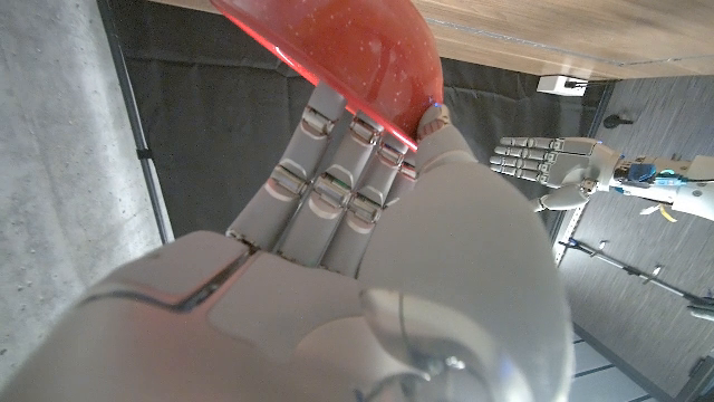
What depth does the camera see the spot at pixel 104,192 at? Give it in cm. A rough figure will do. approximately 63 cm
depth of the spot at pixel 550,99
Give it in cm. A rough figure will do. approximately 92 cm
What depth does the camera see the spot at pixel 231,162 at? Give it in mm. approximately 738 mm
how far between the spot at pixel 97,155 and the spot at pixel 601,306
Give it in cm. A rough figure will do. approximately 279 cm
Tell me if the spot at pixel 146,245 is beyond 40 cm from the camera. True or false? true
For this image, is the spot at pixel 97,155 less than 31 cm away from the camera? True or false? false
